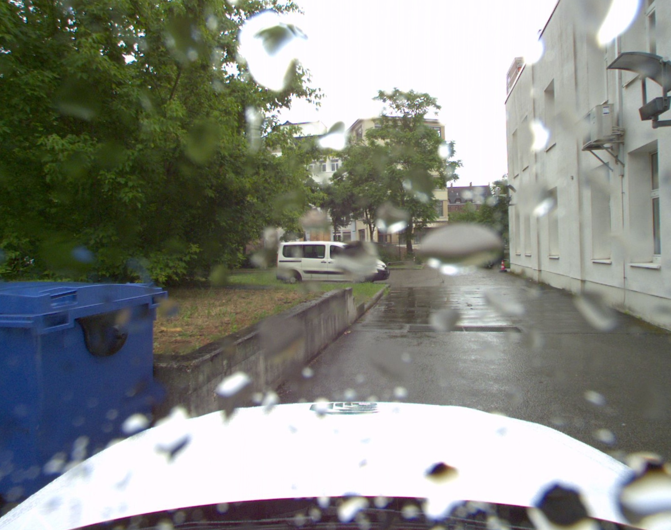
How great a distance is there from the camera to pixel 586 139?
904cm

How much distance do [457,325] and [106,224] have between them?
6.61m

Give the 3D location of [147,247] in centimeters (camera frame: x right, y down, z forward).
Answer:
(-328, -31, 719)

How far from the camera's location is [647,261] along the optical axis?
8214 millimetres

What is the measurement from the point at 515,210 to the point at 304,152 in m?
15.3

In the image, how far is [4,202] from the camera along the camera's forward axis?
624 centimetres

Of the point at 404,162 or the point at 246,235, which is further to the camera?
the point at 404,162

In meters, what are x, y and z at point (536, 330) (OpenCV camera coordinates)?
(3.58, 1.15, 7.38)

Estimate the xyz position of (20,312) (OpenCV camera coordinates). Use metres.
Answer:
(-1.58, 0.23, 2.09)

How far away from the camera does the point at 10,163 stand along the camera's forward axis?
6431mm

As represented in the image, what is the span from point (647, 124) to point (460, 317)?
5.04 metres

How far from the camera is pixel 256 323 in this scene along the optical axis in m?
4.41

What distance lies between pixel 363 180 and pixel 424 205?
442 inches

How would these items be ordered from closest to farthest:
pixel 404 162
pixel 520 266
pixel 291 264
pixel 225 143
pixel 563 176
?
pixel 225 143, pixel 563 176, pixel 291 264, pixel 520 266, pixel 404 162

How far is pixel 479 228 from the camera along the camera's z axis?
7135 centimetres

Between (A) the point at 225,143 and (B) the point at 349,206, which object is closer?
(A) the point at 225,143

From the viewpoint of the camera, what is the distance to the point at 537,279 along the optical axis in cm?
1567

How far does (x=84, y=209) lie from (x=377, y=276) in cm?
1168

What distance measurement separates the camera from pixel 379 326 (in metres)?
8.28

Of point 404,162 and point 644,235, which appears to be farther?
point 404,162

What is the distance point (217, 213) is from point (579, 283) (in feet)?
31.6

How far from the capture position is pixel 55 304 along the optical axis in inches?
82.5

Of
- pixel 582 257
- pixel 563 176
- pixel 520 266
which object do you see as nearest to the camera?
pixel 582 257
